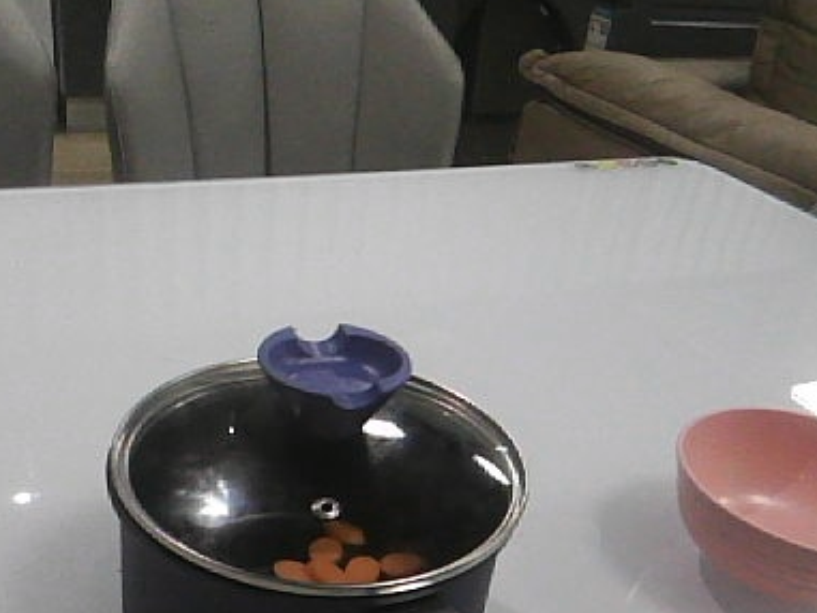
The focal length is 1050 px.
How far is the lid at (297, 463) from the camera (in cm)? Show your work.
Real size ≈ 17.0 cm
Opposite edges: (108, 471), (517, 455)
Size in pixels = sqrt((517 - 108)^2 + (471 - 455)^2) = 409 px
Depth = focal length * real size / size in pixels = 1050 * 17.0 / 409 = 43.6 cm
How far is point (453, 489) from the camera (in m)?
0.436
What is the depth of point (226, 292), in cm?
77.7
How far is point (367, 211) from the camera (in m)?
0.964
